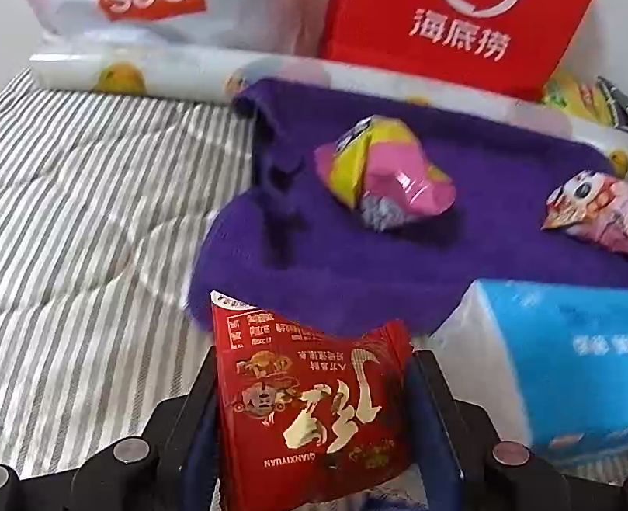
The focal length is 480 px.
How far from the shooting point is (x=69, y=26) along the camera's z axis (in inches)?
13.16

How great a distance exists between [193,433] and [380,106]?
34.0 centimetres

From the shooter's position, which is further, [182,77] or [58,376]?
[182,77]

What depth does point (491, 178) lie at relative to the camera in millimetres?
379

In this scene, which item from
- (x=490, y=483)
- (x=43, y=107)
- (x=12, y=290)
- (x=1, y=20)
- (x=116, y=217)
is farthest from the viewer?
(x=1, y=20)

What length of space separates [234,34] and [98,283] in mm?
238

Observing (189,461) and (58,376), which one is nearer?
(189,461)

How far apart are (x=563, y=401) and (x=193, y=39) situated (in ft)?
1.193

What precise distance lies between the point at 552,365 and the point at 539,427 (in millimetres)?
32

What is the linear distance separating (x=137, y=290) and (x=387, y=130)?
0.560 feet

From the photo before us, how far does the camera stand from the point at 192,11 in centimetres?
33.9

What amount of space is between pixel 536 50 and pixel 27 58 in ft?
1.930

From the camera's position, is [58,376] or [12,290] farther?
[12,290]

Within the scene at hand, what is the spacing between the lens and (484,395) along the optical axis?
196mm

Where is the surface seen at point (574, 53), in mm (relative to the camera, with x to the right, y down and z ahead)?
(337, -259, 512)

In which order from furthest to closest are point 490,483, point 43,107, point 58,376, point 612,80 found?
point 612,80
point 43,107
point 58,376
point 490,483

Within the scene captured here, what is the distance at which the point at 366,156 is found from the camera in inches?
10.72

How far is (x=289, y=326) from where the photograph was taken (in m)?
0.110

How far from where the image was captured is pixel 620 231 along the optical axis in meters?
0.323

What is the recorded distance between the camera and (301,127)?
36.6cm

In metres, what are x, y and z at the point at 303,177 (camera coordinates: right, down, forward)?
(-0.008, -0.054, 0.327)

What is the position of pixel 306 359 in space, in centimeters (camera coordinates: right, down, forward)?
(-0.2, 2.3, 10.4)

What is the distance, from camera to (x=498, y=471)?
0.232 ft
